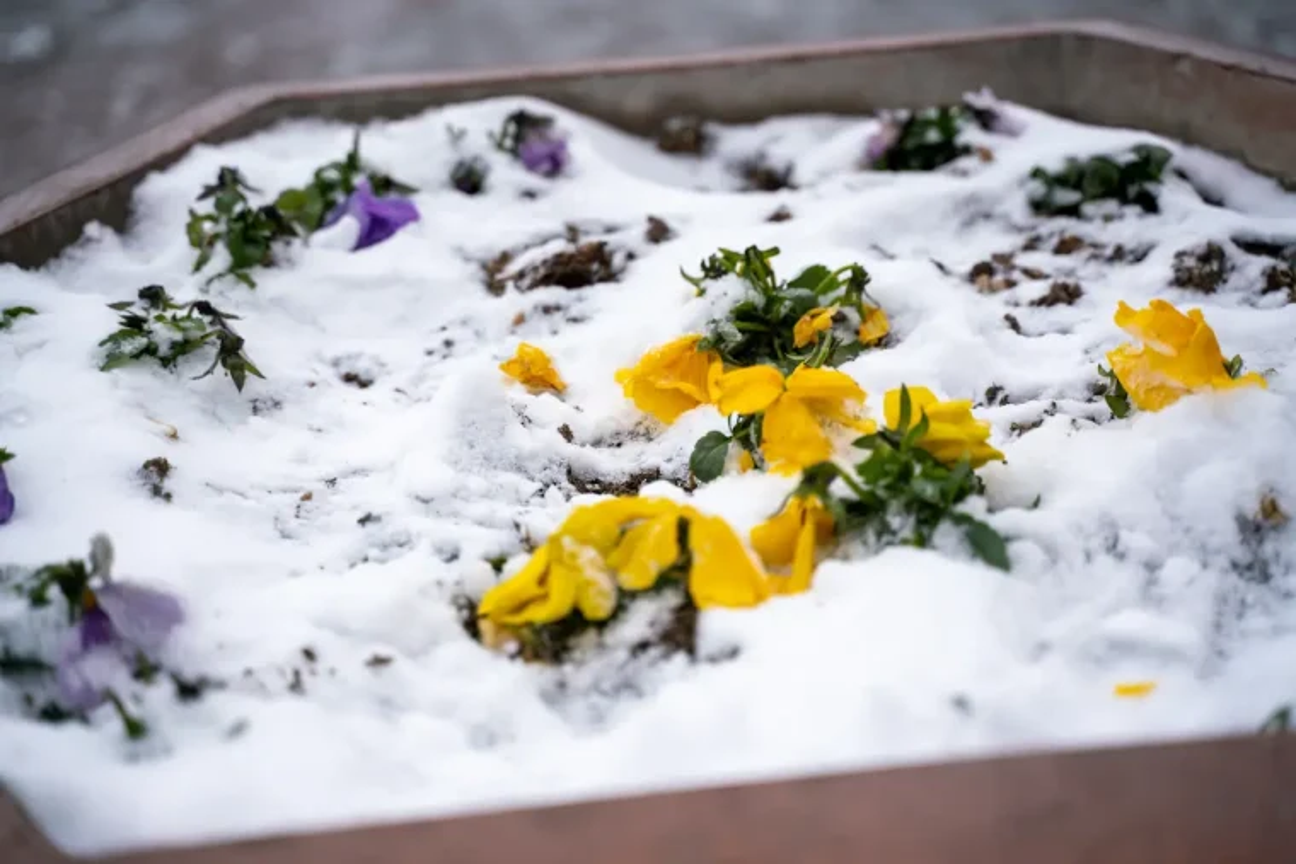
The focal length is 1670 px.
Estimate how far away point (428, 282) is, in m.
0.696
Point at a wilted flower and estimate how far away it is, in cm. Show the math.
Pixel: (624, 566)
Opposite edges: (478, 604), (740, 542)
Span in the image = sqrt((740 - 478)**2 + (604 - 542)**2) = 269 px
True span ~ 7.7 cm
Distance = focal length * true span / span in the image = 1670 * 7.7 / 269 = 47.8 cm
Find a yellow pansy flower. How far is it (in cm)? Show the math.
Pixel: (573, 566)
Opposite edges: (495, 626), (665, 500)
Span in the image = sqrt((665 - 495)**2 + (626 - 500)**2) = 212 px
True span ~ 6.1 cm
Distance = focal length * true span / span in the image = 1670 * 6.1 / 212 = 48.1 cm
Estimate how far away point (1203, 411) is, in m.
0.521
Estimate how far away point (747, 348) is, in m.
0.598
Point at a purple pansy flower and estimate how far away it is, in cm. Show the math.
Pixel: (113, 639)
Opposite edges: (62, 699), (157, 592)
Span in the image = sqrt((157 - 62)**2 + (699 - 592)**2) = 143 px
True span ~ 4.0 cm
Distance = focal length * true span / span in the image = 1670 * 4.0 / 143 = 46.7 cm
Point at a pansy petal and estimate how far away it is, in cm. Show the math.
Pixel: (722, 566)
Opposite edges: (691, 512), (746, 605)
Span in the image = sqrt((746 - 691)**2 + (605 - 512)**2) = 108 px
True span ~ 3.1 cm
Distance = focal length * true span / span in the image = 1670 * 3.1 / 108 = 47.9 cm
